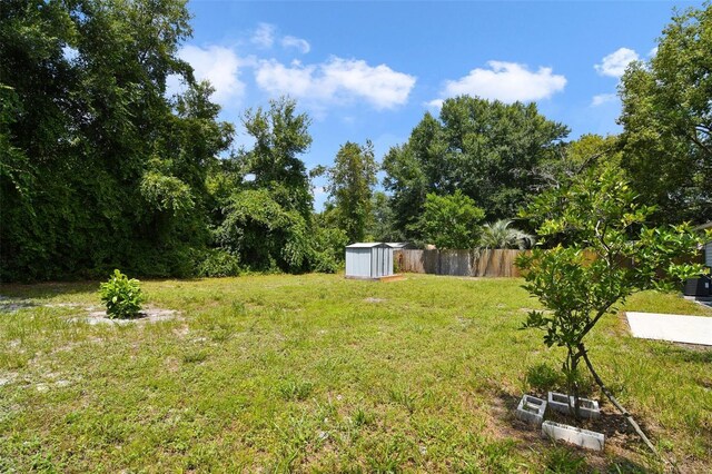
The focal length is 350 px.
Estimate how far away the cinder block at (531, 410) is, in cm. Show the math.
Endpoints: (516, 406), (544, 414)
Actual size ~ 21.8 cm
Size in pixels = sqrt((544 - 516)**2 + (414 - 406)**2) = 29 px
Distance = focal length * actual size / size in pixels = 350 * 21.8 / 29 = 263.1 cm
